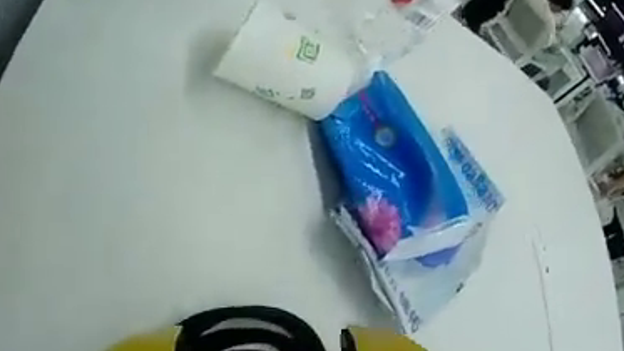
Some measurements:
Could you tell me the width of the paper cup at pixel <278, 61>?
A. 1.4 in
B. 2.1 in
B. 2.1 in
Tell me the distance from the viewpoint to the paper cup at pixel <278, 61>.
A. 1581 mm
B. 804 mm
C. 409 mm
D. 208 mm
D. 208 mm
